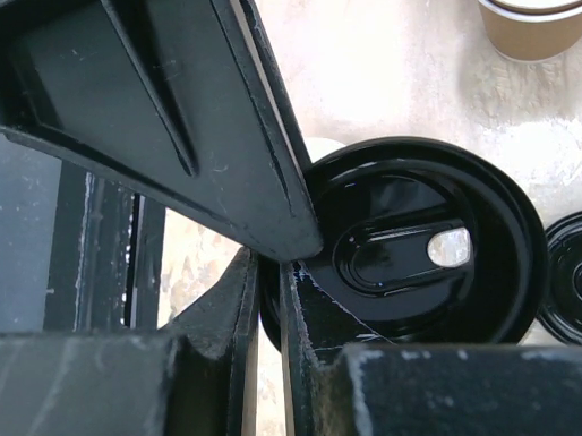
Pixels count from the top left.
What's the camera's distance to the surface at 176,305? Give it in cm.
About 42.7 centimetres.

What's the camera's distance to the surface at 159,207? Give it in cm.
About 44.9 centimetres.

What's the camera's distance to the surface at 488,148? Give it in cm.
About 33.1 centimetres.

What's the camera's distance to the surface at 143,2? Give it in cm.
About 9.6 centimetres.

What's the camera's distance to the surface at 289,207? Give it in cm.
About 10.9 centimetres.

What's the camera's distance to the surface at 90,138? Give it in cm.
About 10.6 centimetres.

